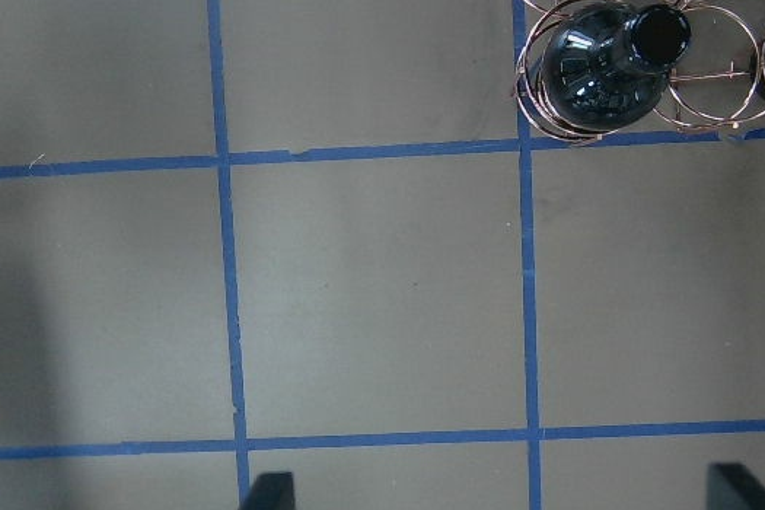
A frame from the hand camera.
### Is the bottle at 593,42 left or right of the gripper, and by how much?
6.6 centimeters to the right, approximately.

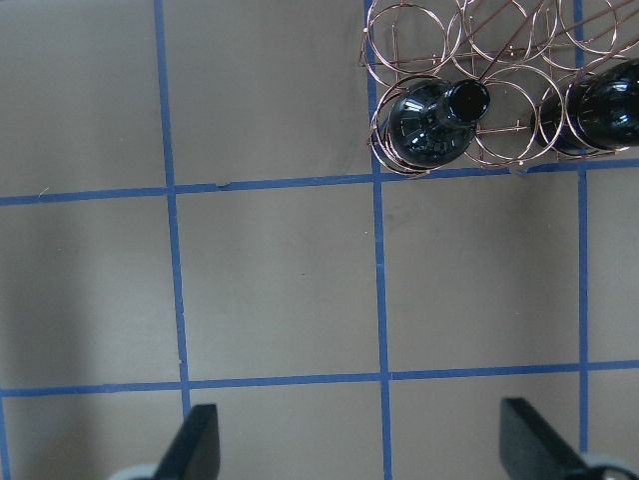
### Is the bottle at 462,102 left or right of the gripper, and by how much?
7.5 centimeters to the right, approximately.

